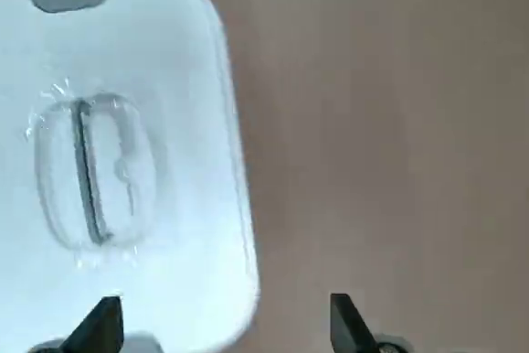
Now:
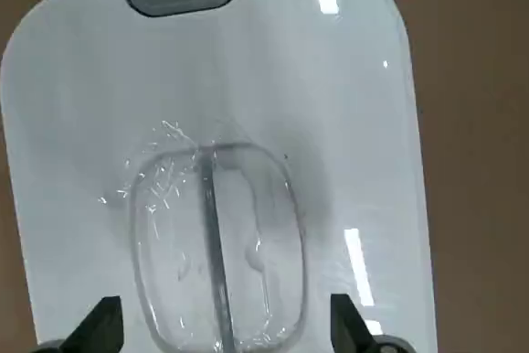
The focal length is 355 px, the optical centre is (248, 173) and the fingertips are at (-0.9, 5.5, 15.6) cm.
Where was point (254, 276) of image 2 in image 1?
[122, 186]
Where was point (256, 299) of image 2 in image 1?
[123, 203]
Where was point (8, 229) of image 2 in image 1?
out of view
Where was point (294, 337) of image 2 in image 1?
[150, 230]
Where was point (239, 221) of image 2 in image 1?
[110, 147]
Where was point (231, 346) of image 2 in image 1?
[106, 238]
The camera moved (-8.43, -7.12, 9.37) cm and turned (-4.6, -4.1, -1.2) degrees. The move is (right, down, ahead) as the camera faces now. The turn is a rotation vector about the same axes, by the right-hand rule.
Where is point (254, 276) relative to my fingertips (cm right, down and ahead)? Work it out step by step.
Match in image 1: (122, 186)
Lens distortion: small
Corrected for the turn = (122, 186) rotated by (4.6, 4.1, 1.2) degrees = (150, 155)
Disparity in y = 155 - 276 = -121 px
Pixels from centre = 155 - 173 = -18 px
Depth = (focal length · move down - pixels from centre · move ahead) / disparity = (355 · (-7.12) - (-18) · 9.37) / (-121) = (-2527.6 - (-168.66)) / (-121) = -2358.94 / (-121) = 19.5 cm
Right of the camera = (x - centre x) · depth / focal length = (254 - 248) · 19.5 / 355 = 0.3 cm
Down from the camera = (y - centre y) · depth / focal length = (276 - 173) · 19.5 / 355 = 5.7 cm
Offset = (right, down, depth) - fingertips = (0.3, 5.7, 19.5) - (-0.9, 5.5, 15.6) = (1.2, 0.2, 3.9) cm
If I closed now, would that point be between the fingertips? no
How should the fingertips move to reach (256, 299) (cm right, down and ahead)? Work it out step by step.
Match in image 1: (123, 203)
Lens distortion: small
Corrected for the turn = (123, 203) rotated by (4.6, 4.1, 1.2) degrees = (151, 172)
Disparity in y = 172 - 299 = -127 px
Pixels from centre = 172 - 173 = -1 px
Depth = (focal length · move down - pixels from centre · move ahead) / disparity = (355 · (-7.12) - (-1) · 9.37) / (-127) = (-2527.6 - (-9.37)) / (-127) = -2518.23 / (-127) = 19.8 cm
Right of the camera = (x - centre x) · depth / focal length = (256 - 248) · 19.8 / 355 = 0.4 cm
Down from the camera = (y - centre y) · depth / focal length = (299 - 173) · 19.8 / 355 = 7.0 cm
Offset = (right, down, depth) - fingertips = (0.4, 7.0, 19.8) - (-0.9, 5.5, 15.6) = (1.3, 1.5, 4.2) cm
If I closed now, would that point be between the fingertips? no
